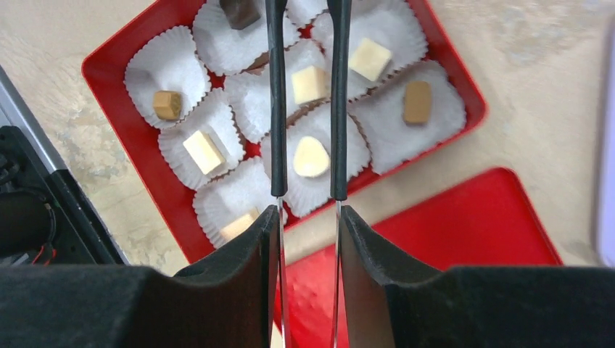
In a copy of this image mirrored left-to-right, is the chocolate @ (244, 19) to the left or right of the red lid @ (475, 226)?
right
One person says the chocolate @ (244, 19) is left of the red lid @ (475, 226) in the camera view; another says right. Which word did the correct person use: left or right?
left
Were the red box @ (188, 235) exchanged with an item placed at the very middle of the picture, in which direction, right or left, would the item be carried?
left
